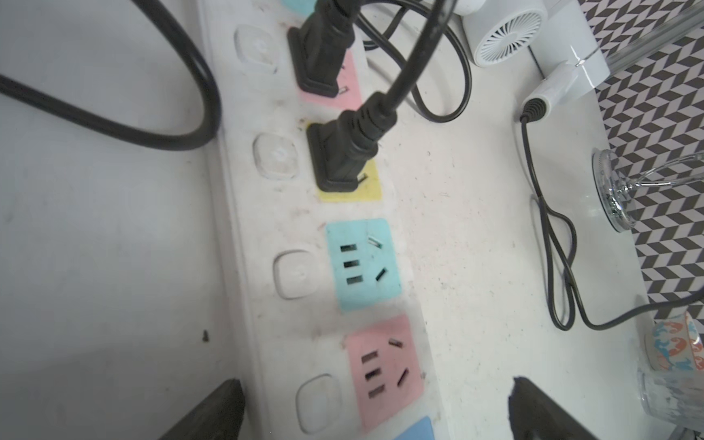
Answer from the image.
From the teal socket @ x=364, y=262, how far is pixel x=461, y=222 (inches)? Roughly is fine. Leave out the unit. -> 5
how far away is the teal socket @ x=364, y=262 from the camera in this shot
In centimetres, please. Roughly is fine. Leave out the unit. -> 12
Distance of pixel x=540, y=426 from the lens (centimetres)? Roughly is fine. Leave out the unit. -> 7
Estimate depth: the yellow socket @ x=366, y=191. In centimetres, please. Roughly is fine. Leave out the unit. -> 13
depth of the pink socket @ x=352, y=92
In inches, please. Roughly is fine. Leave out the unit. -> 6
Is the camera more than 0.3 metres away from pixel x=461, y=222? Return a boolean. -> False
